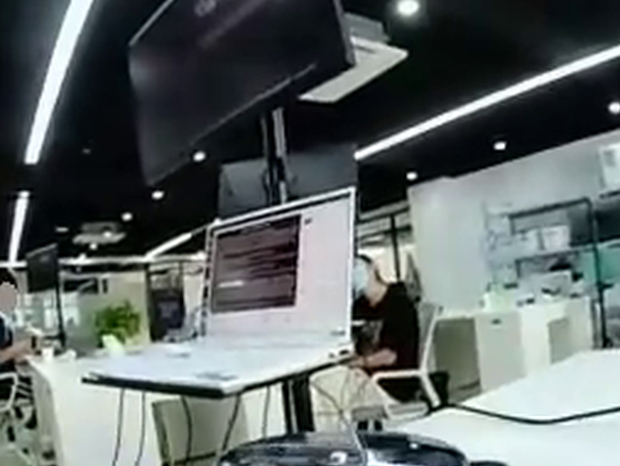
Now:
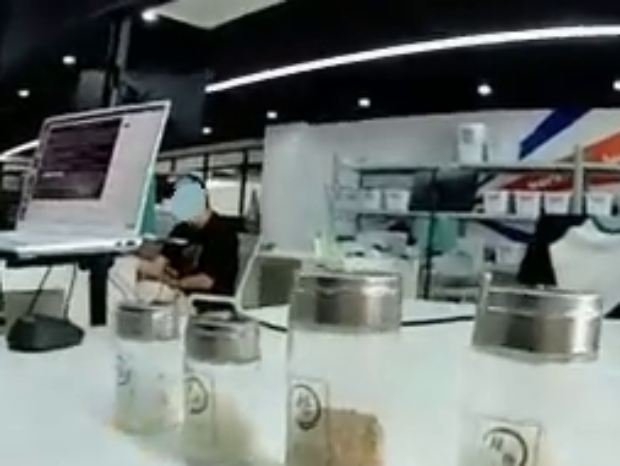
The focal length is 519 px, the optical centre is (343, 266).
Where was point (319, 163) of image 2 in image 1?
[467, 213]
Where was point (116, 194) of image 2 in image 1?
[313, 298]
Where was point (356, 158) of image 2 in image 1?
[502, 202]
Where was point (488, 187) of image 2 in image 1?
out of view
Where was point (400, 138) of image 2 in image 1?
[540, 173]
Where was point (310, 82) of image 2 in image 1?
[445, 135]
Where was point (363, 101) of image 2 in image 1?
[499, 144]
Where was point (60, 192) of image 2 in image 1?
[244, 302]
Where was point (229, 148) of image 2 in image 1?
[376, 215]
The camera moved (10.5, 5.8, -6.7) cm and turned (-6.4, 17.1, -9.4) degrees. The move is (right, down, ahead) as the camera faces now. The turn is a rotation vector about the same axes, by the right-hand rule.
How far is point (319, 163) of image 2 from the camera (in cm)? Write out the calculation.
Same point in image 1: (467, 213)
Lens distortion: small
Corrected for the turn = (467, 213) rotated by (6.4, -17.1, 9.4) degrees = (323, 164)
Disparity in x = 323 - 319 = 4 px, too small to triangulate
Depth by eye: about 589.1 cm
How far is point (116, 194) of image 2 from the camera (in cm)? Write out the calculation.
Same point in image 1: (313, 298)
Lens distortion: too large to triangulate
Depth by eye: about 80.6 cm
